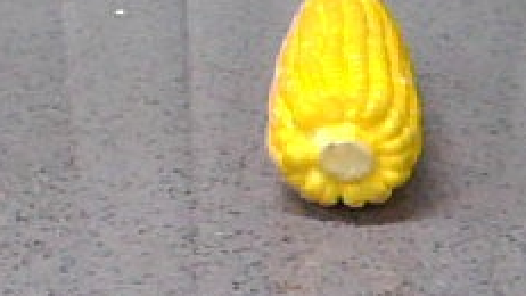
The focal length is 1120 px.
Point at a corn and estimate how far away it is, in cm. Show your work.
Pixel: (342, 140)
Edge pixels: (269, 96), (417, 96)
Span in the image = 417 - 269 = 148 px
Physical span ≈ 4.9 cm
Distance from the camera = focal length * physical span / span in the image = 1120 * 4.9 / 148 = 37.1 cm
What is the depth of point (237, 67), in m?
0.51
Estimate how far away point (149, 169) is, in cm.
40.9
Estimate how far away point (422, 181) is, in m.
0.39
